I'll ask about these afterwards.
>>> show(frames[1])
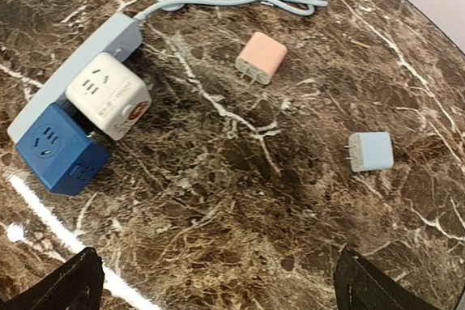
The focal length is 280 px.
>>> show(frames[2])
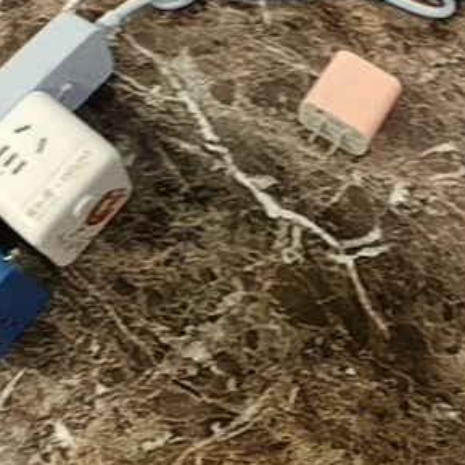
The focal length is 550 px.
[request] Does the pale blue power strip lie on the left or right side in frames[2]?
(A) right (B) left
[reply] (B) left
